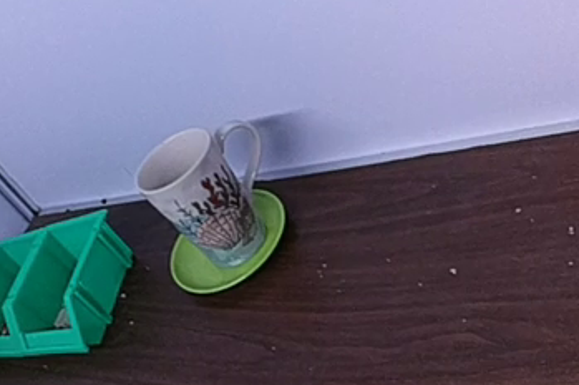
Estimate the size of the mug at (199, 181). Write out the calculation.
Physical size ~ 13.0 cm
Endpoints: (196, 128), (203, 251)
Size in pixels = sqrt((203 - 196)**2 + (251 - 128)**2) = 123 px
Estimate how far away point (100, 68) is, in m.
0.70
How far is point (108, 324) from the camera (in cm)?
64.2
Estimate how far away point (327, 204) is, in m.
0.63
